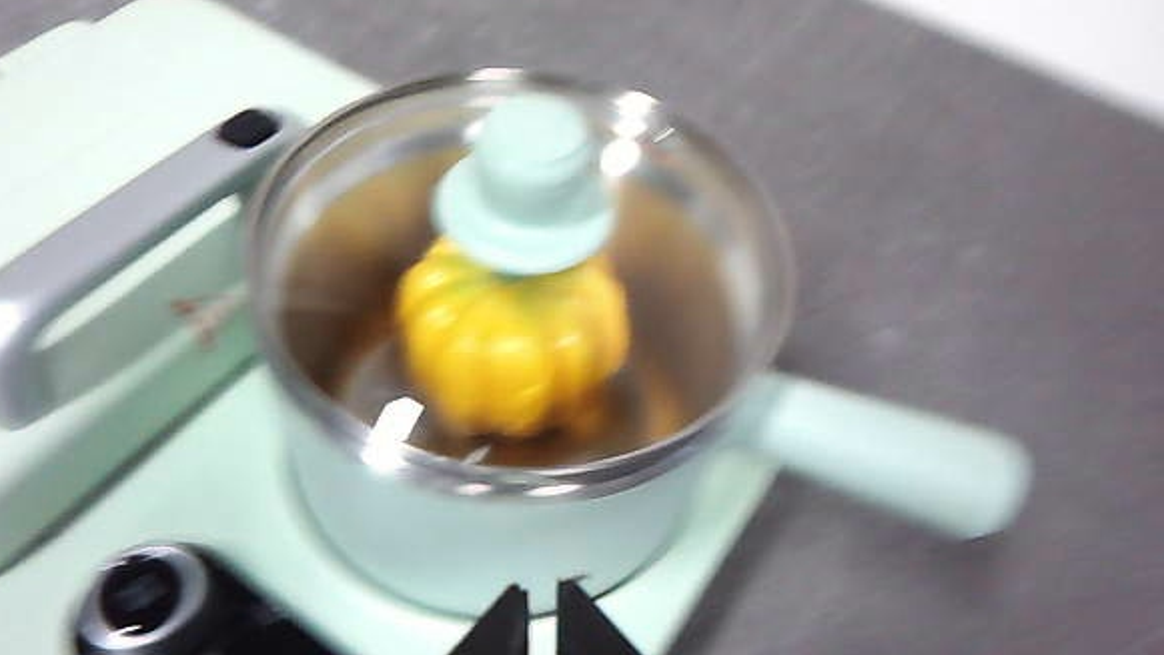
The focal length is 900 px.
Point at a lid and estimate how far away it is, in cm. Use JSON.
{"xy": [529, 261], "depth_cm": 25.0}
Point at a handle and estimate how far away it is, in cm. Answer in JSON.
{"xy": [217, 165], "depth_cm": 29.8}
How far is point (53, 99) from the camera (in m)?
0.369
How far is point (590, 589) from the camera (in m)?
0.289
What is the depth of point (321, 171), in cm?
28.3
